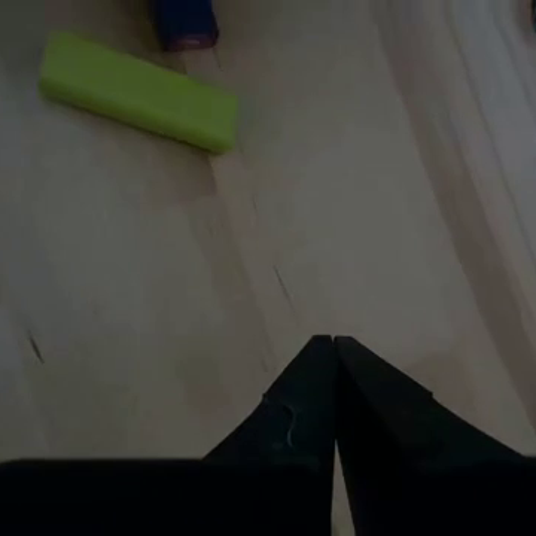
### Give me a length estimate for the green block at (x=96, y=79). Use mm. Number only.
75

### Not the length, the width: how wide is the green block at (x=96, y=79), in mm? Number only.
26

